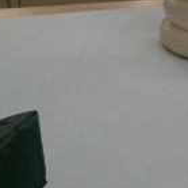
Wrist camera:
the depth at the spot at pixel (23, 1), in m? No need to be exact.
about 1.58 m
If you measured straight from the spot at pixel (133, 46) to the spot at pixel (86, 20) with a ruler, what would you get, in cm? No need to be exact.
about 10 cm
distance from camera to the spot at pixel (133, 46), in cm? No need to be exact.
about 37 cm
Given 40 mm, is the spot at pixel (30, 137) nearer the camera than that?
no
